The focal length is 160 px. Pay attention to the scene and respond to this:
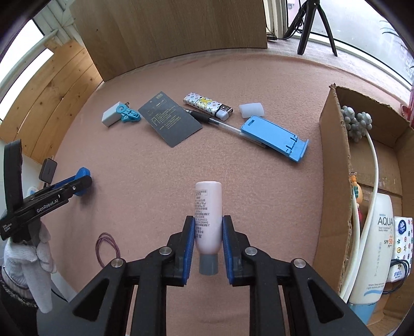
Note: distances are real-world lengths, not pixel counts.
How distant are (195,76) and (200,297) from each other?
342 mm

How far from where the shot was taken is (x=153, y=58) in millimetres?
341

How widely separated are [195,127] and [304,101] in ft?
0.54

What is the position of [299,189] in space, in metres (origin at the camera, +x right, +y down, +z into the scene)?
(0.094, 0.011, 0.146)

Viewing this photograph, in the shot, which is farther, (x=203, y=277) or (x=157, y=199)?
(x=157, y=199)

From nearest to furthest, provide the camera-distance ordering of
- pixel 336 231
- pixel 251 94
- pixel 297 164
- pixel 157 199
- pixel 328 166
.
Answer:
1. pixel 336 231
2. pixel 328 166
3. pixel 297 164
4. pixel 157 199
5. pixel 251 94

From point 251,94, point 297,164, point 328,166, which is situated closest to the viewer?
point 328,166

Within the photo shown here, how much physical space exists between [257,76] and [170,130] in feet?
0.57

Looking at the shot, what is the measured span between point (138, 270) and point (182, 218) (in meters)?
0.10

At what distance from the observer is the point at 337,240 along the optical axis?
0.261 feet

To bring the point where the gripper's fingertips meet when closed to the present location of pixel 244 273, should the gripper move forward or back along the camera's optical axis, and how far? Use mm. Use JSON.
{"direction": "back", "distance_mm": 64}

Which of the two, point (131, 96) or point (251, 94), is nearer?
point (251, 94)

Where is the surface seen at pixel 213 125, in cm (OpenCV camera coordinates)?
(0.7, -7.1, 20.2)

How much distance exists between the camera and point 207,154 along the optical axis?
0.19 metres

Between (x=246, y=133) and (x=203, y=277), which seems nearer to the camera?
(x=203, y=277)

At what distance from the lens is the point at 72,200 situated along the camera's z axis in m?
0.23

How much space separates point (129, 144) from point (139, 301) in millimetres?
234

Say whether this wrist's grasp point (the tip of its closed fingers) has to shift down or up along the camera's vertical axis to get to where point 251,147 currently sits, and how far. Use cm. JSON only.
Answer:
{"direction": "up", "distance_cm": 7.4}

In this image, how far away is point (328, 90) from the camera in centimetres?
18.1

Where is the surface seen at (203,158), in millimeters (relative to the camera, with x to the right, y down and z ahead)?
(-5, -25, 187)

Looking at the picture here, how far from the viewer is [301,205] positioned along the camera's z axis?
0.461 ft

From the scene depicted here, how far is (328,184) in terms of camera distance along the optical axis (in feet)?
0.41

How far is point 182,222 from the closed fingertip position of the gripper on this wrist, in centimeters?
4.6

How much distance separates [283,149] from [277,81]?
0.15 m

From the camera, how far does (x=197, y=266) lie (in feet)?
0.47

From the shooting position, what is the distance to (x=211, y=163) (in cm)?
18.2

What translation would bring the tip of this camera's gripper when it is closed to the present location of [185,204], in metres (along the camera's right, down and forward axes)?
(-0.025, -0.009, 0.041)
